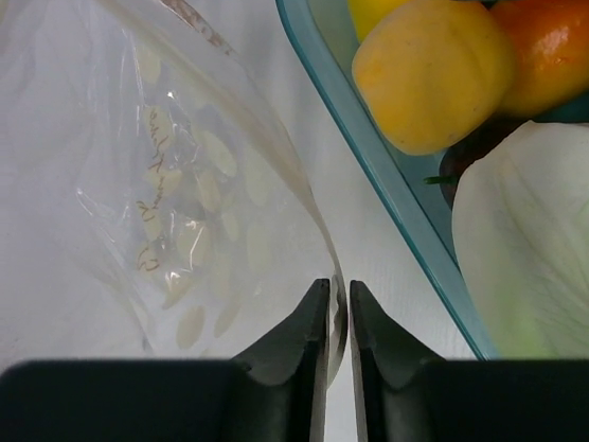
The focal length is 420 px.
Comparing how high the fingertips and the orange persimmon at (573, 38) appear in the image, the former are lower.
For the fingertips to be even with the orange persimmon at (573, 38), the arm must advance 9.5 centimeters.
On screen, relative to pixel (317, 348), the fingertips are higher.
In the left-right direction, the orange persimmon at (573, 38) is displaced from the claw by 10.0 centimeters right.
